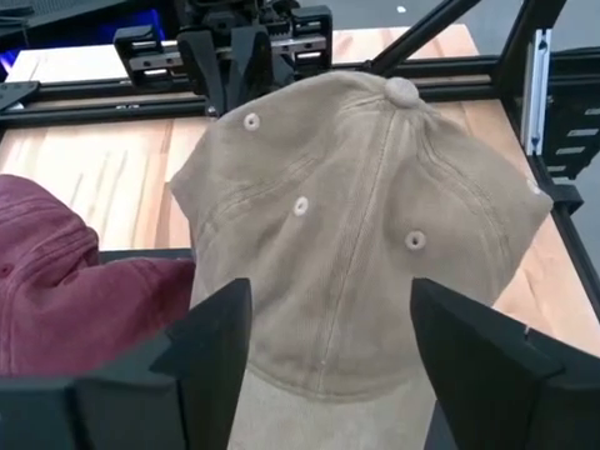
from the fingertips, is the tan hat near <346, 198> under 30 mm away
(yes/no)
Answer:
no
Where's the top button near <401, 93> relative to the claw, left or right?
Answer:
The answer is right.
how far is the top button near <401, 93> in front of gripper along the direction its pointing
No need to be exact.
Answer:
It's 3 in.
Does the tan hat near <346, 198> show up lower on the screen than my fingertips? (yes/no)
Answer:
No.
